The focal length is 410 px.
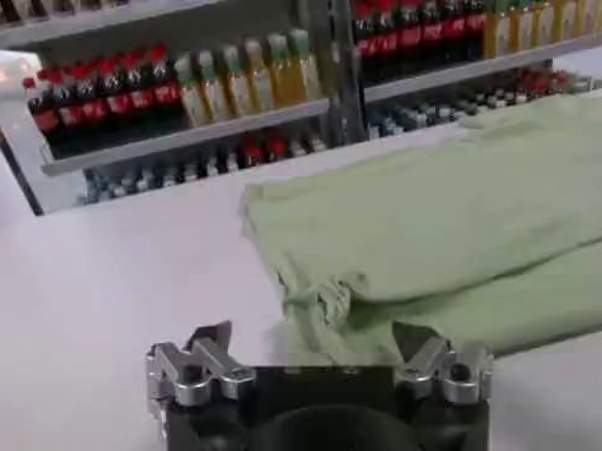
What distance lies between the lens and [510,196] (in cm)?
39.9

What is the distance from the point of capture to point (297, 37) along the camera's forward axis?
1.219 meters

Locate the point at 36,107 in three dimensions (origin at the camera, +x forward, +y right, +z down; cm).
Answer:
(114.7, -76.9, -34.3)

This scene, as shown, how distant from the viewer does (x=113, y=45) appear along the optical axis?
1364 mm

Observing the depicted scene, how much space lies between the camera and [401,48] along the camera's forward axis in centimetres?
127.4

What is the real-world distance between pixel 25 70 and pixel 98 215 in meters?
1.354

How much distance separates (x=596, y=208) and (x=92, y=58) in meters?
1.510

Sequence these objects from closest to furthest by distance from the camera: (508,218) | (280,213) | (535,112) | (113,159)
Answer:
1. (508,218)
2. (280,213)
3. (535,112)
4. (113,159)

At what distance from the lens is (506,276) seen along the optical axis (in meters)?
0.307

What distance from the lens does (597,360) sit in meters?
0.237

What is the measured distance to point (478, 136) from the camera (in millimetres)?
533

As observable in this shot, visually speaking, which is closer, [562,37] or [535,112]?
[535,112]

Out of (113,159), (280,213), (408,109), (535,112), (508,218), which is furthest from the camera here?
(408,109)

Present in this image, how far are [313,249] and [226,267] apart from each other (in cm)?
8.3

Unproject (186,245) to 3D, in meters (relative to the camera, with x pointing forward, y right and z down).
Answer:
(0.427, -0.122, 0.022)

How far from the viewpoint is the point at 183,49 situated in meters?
1.400

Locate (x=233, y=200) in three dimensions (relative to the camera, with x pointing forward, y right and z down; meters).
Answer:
(0.508, -0.085, -0.031)

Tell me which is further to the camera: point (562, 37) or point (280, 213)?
point (562, 37)

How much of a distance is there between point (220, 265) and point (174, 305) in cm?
6.1

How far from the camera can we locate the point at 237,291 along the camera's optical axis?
0.343 metres

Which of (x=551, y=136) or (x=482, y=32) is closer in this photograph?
(x=551, y=136)

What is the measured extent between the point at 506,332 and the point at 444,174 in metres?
0.239

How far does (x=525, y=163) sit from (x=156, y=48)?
1169mm
